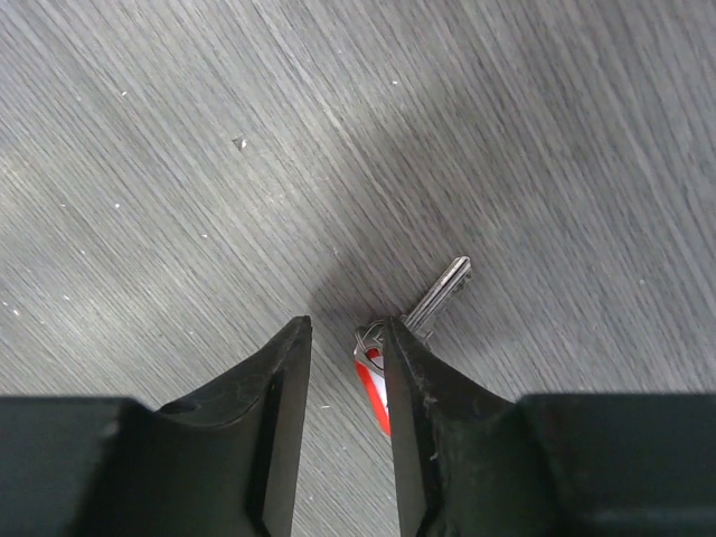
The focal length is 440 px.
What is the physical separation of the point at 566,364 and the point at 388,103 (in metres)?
0.10

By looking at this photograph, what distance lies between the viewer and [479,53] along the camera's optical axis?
0.12m

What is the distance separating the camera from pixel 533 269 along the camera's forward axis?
0.14m

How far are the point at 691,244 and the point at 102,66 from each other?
184 mm

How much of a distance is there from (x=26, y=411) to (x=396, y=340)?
0.297ft

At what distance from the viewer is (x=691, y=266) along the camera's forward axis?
0.425ft

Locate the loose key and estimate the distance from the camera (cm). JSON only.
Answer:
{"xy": [435, 295], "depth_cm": 14.6}

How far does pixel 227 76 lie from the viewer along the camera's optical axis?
12.8cm

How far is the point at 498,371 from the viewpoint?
15.4 centimetres

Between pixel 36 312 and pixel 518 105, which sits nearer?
pixel 518 105

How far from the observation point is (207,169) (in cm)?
14.1

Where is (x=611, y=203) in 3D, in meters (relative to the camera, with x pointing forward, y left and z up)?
(0.126, -0.075, 0.020)

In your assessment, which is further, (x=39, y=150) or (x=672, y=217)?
(x=39, y=150)

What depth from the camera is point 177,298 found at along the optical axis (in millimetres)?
162

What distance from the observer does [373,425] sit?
17.2 cm

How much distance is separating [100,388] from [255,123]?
13.5 centimetres

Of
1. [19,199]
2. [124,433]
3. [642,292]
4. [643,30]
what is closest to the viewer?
[124,433]

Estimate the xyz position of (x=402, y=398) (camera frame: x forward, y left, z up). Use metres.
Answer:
(0.083, -0.010, -0.024)
